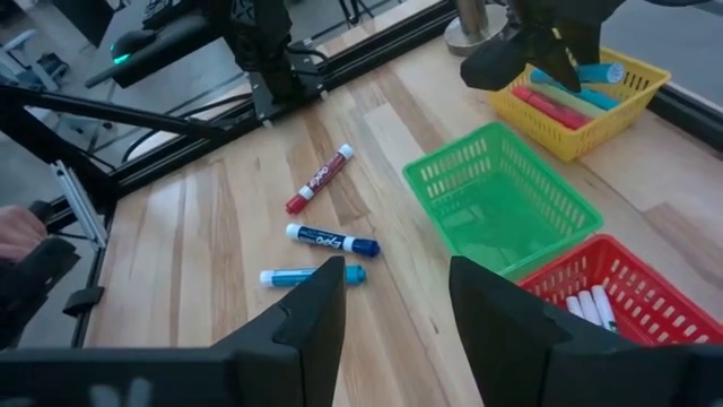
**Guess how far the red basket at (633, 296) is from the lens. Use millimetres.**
Roughly 259 millimetres.

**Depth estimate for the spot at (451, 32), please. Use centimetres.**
Around 56.5 centimetres.

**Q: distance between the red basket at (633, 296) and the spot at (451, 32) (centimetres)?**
~45.6 centimetres

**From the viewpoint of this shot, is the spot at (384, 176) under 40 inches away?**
yes

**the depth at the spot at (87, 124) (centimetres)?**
It's roughly 286.8 centimetres from the lens.

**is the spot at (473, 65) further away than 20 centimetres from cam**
yes

